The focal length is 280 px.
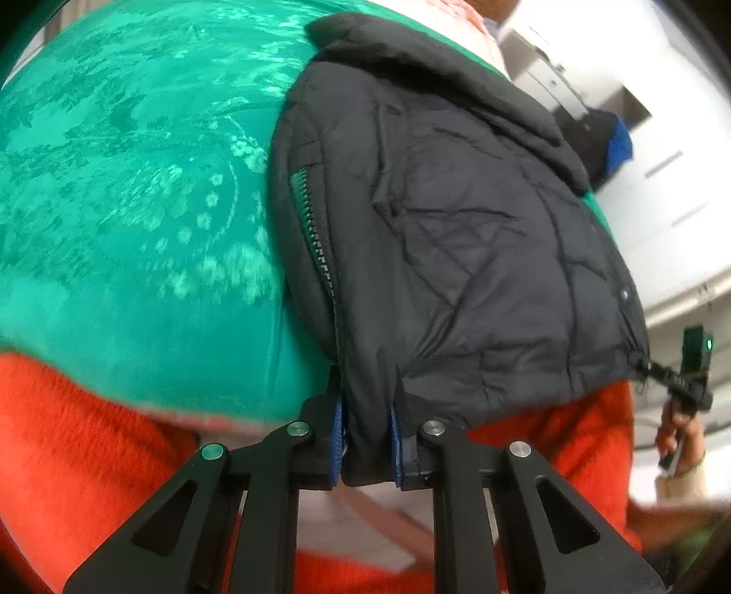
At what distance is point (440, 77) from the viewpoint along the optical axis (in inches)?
9.89

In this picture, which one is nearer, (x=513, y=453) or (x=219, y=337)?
(x=513, y=453)

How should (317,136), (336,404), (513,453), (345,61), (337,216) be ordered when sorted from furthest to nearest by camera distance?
(345,61) > (317,136) > (337,216) > (336,404) > (513,453)

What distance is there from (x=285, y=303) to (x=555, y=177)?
16.95 inches

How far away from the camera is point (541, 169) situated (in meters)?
0.300

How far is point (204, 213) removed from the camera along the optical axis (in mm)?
135

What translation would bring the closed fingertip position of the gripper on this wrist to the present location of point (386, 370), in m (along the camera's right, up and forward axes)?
(0.008, 0.012, -0.038)

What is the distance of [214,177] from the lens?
0.467 ft

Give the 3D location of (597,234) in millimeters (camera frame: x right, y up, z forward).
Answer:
(359, 101, 311)

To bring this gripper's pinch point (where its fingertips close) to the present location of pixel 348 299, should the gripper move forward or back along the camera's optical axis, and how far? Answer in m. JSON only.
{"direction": "back", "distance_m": 0.031}

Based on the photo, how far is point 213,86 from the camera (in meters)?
0.162

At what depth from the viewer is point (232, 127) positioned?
0.512ft

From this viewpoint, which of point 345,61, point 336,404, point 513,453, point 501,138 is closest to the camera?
point 513,453

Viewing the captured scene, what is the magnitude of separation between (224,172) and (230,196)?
1.9cm

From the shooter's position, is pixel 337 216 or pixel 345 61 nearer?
pixel 337 216

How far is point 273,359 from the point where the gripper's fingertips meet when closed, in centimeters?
4.3

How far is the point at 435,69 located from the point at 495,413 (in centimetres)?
35.0

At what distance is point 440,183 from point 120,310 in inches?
8.34

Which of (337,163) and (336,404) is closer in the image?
(336,404)

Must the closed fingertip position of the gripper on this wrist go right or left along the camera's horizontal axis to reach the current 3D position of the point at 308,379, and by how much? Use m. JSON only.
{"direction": "left", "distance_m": 0.027}

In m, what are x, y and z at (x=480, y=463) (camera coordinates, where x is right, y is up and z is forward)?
(0.032, -0.044, 0.063)

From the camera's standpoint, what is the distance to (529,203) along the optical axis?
22.2 cm

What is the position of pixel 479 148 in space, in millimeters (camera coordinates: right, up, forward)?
(114, 148, 230)

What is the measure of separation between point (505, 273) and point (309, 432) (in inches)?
6.20

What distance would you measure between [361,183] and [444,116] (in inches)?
6.90

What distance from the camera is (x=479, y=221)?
18.9cm

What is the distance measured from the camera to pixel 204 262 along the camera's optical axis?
0.127m
